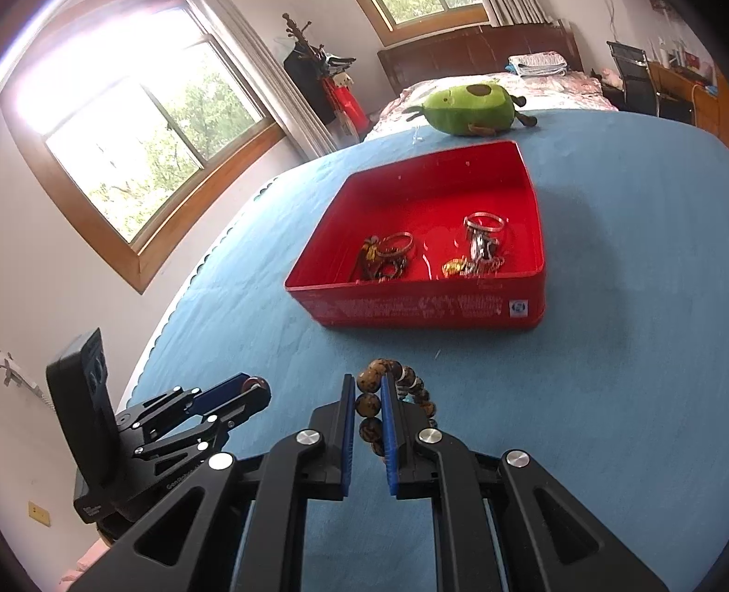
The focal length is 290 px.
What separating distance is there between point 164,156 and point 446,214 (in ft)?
5.429

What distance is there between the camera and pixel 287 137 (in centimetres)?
182.5

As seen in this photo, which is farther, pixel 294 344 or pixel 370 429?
pixel 294 344

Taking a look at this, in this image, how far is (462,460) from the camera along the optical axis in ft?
0.208

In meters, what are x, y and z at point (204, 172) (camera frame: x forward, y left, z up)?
(1.401, 0.957, 0.753)

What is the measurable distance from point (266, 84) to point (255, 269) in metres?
1.749

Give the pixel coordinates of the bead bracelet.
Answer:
(368,405)

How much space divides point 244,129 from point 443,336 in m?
2.053

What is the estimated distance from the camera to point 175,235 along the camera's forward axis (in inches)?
48.26

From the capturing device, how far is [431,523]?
15.1cm

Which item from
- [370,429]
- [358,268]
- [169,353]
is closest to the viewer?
[370,429]

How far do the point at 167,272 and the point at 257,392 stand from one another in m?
1.375

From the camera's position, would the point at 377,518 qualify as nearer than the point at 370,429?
No

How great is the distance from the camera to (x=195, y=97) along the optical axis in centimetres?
126.3

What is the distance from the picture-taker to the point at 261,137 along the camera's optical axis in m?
1.645

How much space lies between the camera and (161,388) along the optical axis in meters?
0.423

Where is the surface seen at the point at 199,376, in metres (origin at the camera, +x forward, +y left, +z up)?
(0.380, 0.259, -0.123)

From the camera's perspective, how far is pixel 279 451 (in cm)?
6.9
